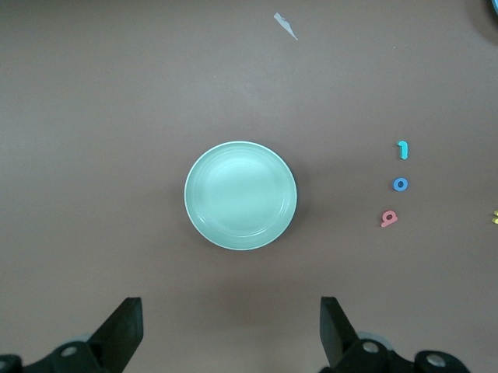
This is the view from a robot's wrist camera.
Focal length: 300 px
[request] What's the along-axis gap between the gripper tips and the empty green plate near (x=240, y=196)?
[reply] 0.390 meters.
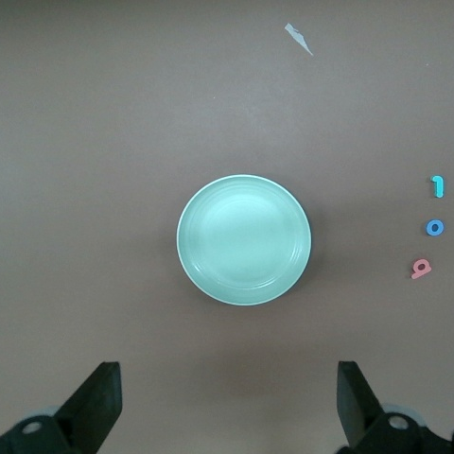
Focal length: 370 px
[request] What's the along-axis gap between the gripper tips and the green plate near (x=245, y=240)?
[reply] 0.400 meters.
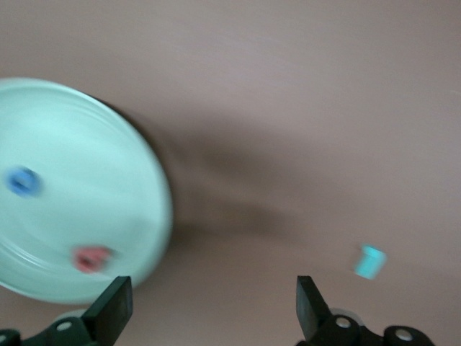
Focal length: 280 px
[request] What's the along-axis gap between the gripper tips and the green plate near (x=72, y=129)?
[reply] 0.082 meters.
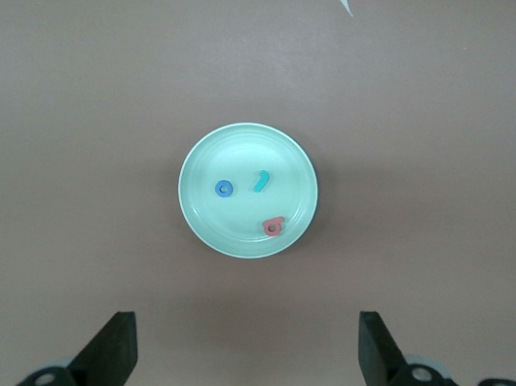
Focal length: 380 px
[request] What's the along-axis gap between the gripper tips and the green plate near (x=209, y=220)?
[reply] 0.396 meters.
